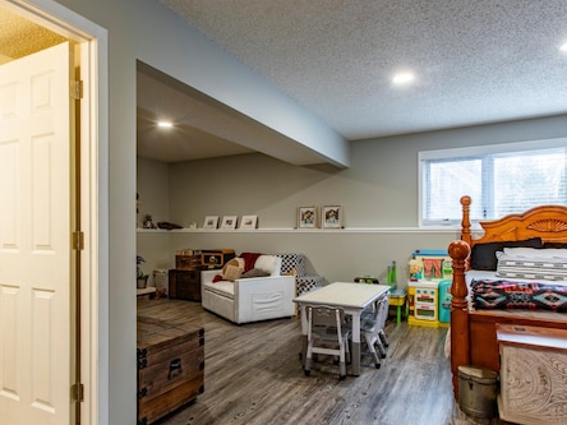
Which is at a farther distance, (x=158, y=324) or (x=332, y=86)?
(x=332, y=86)

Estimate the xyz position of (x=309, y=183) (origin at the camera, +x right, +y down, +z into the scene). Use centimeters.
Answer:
(40, -46, 621)

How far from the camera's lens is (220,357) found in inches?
137

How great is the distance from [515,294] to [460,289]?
352mm

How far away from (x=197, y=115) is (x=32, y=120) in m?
1.63

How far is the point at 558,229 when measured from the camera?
14.9ft

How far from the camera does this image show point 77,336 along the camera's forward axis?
1.83 meters

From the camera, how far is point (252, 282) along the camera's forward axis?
4.89 m

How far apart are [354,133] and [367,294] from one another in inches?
106

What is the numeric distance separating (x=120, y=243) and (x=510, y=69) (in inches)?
132

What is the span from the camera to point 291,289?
17.5 feet

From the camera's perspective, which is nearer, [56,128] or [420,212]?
[56,128]

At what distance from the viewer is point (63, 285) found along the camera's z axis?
1823mm

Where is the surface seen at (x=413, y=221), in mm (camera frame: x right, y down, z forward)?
(1783, 135, 5477)

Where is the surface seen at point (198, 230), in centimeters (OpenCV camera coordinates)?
(-163, 35, 717)

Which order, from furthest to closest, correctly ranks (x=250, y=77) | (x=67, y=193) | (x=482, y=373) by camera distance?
(x=250, y=77), (x=482, y=373), (x=67, y=193)

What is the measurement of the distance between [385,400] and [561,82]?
3.23 metres

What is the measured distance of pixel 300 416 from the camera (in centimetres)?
240

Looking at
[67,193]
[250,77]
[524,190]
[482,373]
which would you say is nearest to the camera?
[67,193]

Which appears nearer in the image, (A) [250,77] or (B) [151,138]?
(A) [250,77]

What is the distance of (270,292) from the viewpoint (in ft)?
16.6

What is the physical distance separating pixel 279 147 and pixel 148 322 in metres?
2.57

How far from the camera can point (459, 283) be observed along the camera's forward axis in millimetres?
2774
